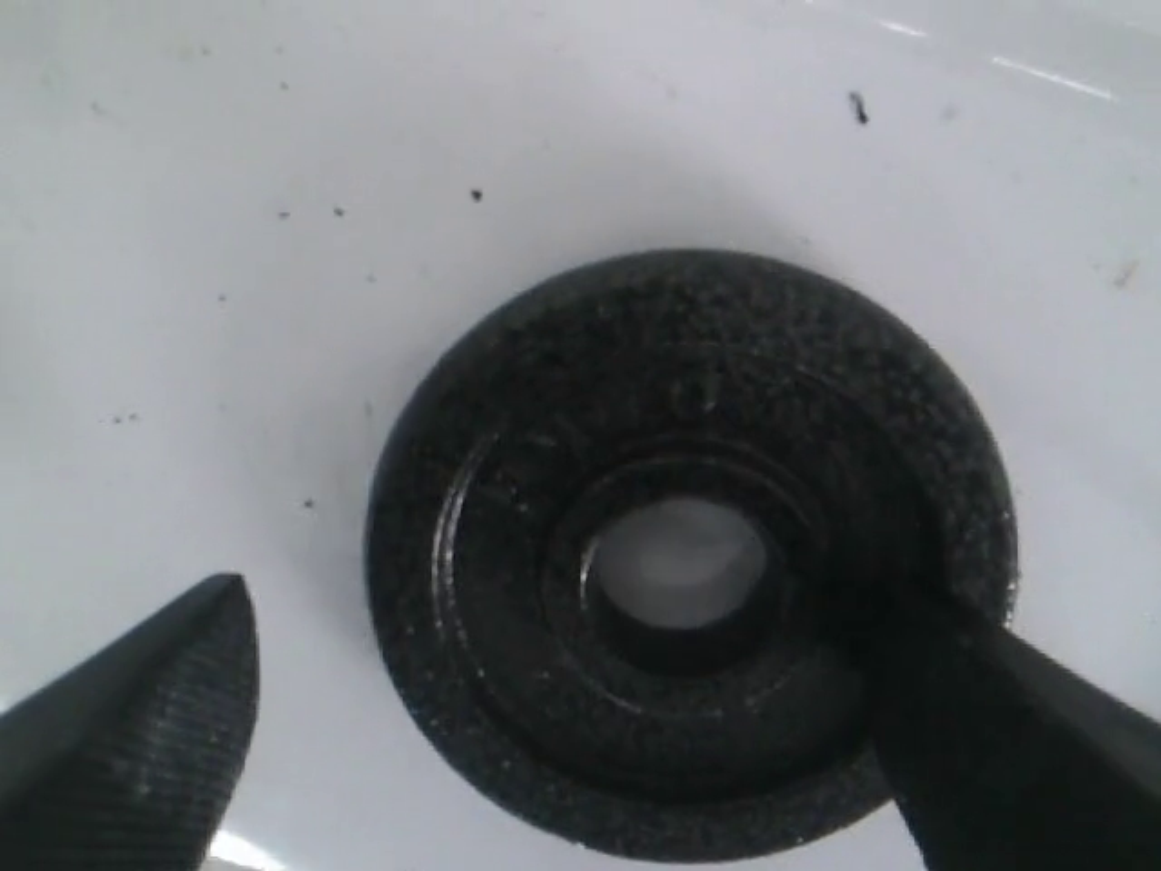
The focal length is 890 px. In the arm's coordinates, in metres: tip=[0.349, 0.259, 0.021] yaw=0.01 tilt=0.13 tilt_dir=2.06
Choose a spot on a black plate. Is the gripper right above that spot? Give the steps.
Black plate: at (492, 547)
Where the gripper would land: (575, 619)
Error right in the picture ~ -0.012 m
Error up in the picture ~ 0.010 m
Picture right, in the arm's axes = (cos(yaw), sin(yaw)) = (cos(0.01), sin(0.01)) = (1.000, 0.010)
Picture up, in the arm's axes = (-sin(yaw), cos(yaw)) = (-0.010, 1.000)
Move = error right * picture right + error up * picture up = -0.012 * (1.000, 0.010) + 0.010 * (-0.010, 1.000) = (-0.012, 0.010) m
New position = tip + move = (0.349, 0.259) + (-0.012, 0.010) = (0.337, 0.269) m
Length of the move = sqrt((-0.012)**2 + 0.010**2) = 0.016 m
Lined up (within 0.02 m)? 0.016 < 0.02, so yes
